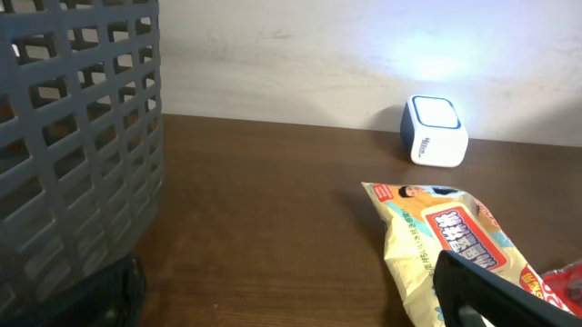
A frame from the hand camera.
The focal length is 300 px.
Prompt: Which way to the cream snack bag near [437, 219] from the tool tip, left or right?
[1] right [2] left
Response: [1]

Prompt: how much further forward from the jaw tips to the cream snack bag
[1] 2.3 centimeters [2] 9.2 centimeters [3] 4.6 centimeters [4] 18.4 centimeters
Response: [4]

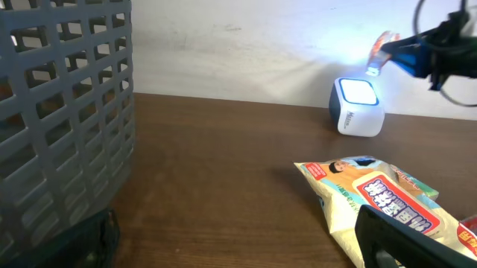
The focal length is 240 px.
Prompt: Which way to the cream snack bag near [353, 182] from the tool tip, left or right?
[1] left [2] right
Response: [2]

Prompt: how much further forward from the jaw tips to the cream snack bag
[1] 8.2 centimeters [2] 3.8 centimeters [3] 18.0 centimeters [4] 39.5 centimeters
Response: [3]

